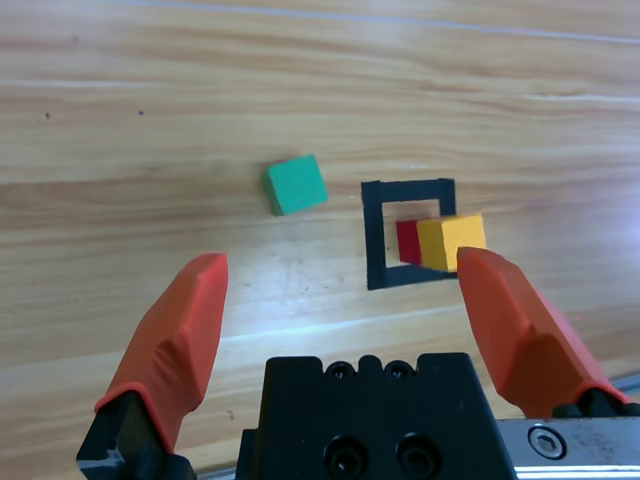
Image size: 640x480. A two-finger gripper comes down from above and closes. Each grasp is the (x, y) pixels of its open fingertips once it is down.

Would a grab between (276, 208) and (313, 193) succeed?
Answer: No

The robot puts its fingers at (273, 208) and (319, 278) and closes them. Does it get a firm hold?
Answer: No

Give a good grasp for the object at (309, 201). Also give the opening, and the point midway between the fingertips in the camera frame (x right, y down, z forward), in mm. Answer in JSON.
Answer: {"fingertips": [[256, 199], [323, 177]], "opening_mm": 64, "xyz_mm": [-25, -48, 345]}

